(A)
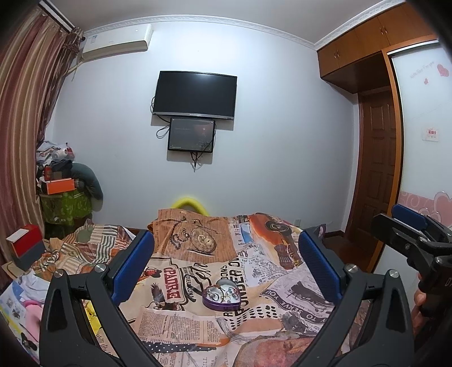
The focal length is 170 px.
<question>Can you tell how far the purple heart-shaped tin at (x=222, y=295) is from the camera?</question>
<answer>1.3 feet</answer>
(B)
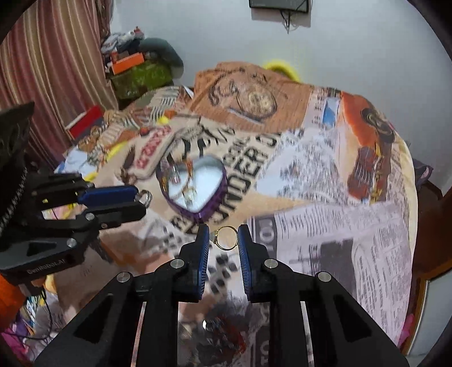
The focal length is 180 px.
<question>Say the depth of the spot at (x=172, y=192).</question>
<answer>0.8 feet</answer>
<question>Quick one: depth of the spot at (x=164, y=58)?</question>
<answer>4.0 feet</answer>
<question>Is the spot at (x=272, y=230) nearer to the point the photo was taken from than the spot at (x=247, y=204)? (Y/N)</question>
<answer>Y</answer>
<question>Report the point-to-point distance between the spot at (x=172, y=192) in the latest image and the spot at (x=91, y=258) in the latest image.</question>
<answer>0.5 feet</answer>
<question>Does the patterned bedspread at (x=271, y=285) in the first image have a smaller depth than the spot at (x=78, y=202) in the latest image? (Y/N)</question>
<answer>N</answer>
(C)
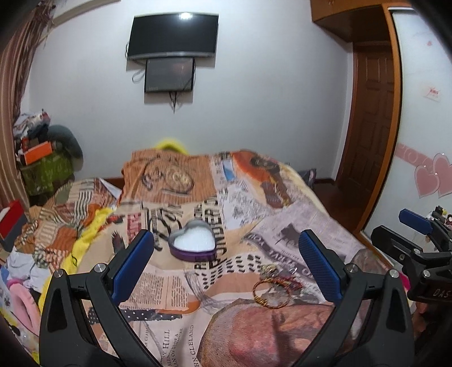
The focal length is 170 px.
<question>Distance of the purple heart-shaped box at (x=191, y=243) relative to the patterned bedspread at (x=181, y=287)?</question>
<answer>0.3 feet</answer>
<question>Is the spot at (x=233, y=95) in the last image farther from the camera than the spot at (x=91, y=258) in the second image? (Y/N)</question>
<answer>Y</answer>
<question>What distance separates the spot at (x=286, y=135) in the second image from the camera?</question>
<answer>1.1 feet</answer>
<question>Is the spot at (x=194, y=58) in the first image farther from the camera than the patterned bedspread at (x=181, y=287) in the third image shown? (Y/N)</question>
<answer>Y</answer>
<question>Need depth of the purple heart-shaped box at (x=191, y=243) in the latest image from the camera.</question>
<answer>1.1 feet</answer>
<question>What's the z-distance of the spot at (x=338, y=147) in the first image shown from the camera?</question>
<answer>5.9 feet</answer>
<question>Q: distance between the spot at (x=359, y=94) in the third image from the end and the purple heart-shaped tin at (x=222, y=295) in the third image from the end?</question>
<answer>8.7 feet</answer>
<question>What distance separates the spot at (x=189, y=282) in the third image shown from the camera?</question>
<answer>0.9 feet</answer>
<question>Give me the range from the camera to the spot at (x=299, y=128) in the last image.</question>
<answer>5.5 feet</answer>
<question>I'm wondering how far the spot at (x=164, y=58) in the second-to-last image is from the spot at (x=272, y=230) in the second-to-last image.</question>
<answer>5.5 feet</answer>
